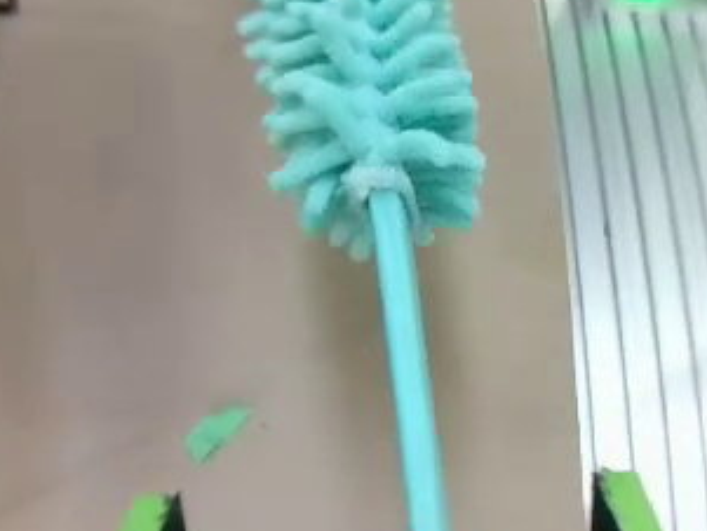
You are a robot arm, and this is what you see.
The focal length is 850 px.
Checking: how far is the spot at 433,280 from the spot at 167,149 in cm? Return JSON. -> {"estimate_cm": 19.5}
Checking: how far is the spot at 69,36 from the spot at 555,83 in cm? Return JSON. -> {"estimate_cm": 42.7}
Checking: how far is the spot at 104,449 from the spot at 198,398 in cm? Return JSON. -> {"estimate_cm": 6.3}
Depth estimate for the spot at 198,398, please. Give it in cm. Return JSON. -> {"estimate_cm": 48.5}
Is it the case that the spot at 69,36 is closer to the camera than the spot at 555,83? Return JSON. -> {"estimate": true}
